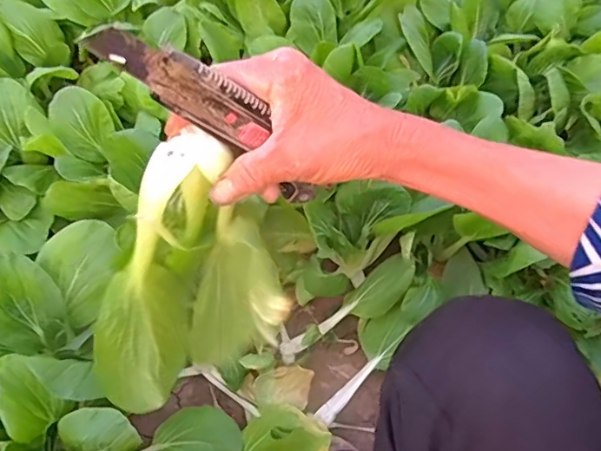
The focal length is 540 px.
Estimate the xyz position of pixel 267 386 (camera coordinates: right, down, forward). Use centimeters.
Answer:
(-4.1, 20.4, 68.7)

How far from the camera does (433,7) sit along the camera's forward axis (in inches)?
33.68

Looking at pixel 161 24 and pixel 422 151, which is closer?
pixel 422 151

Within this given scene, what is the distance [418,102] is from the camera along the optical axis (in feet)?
2.484

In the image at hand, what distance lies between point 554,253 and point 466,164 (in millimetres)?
70

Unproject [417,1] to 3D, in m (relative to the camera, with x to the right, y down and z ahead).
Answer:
(0.182, -0.351, 0.846)

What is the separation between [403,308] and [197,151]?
448 millimetres

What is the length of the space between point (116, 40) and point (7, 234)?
0.582m

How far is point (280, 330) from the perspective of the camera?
2.414ft

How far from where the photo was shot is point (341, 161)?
0.948 feet

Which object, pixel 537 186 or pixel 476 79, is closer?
pixel 537 186

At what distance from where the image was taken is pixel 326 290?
0.681 metres

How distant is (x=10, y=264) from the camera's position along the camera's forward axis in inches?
24.56

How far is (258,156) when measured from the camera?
29.7cm

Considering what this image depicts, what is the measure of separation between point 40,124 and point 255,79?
1.854 feet

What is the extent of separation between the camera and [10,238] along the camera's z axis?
72.3 cm

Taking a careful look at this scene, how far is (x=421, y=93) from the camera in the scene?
75.1 cm

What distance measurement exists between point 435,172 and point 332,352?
1.534 ft

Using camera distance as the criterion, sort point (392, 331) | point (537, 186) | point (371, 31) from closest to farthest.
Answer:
point (537, 186)
point (392, 331)
point (371, 31)

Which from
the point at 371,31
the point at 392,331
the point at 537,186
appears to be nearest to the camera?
the point at 537,186

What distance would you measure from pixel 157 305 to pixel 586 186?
28.4 cm

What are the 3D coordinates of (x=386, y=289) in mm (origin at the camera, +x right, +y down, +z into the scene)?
(109, 81, 685)

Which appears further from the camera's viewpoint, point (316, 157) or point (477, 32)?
point (477, 32)
